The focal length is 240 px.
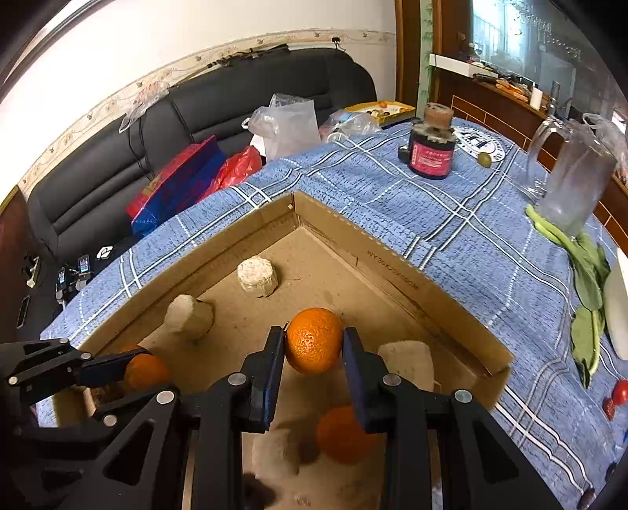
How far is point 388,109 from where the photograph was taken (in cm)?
87.3

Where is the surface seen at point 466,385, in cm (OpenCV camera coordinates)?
(10.4, 7.6, 12.2)

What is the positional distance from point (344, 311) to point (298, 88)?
1.015 meters

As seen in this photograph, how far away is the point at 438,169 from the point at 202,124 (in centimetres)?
87.8

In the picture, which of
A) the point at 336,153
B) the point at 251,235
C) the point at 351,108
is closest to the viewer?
the point at 251,235

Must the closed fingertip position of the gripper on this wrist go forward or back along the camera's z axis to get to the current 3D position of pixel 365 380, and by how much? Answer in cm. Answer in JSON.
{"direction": "back", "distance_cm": 5.1}

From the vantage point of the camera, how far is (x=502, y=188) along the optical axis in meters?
0.234

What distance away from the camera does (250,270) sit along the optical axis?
0.559 ft

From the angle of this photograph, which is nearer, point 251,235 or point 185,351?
point 185,351

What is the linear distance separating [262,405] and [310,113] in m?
0.739

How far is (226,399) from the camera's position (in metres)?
0.066

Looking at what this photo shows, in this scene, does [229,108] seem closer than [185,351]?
No

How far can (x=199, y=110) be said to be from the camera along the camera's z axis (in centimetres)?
70.8

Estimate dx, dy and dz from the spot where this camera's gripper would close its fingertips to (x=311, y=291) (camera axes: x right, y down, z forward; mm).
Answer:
(-1, -21, 47)

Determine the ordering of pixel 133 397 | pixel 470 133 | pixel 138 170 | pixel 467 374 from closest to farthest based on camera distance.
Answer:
pixel 133 397 → pixel 467 374 → pixel 470 133 → pixel 138 170

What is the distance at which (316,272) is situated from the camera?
0.185 meters

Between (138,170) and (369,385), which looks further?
(138,170)

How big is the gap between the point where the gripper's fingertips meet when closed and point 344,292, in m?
0.054

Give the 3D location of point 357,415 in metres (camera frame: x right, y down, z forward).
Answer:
(0.016, 0.050, 0.072)

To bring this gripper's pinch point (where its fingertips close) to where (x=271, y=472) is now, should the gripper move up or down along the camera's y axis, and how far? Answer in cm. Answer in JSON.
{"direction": "down", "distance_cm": 6.5}

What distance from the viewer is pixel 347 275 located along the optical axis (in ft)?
0.594

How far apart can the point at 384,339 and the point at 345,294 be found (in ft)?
0.142

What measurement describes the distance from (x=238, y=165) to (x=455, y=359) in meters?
0.627

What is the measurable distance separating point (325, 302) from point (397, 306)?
0.166 ft

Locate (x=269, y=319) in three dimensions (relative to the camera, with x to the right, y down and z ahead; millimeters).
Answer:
(-29, 35, 165)

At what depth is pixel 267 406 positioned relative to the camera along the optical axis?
2.73 inches

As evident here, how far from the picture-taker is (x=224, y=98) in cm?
72.2
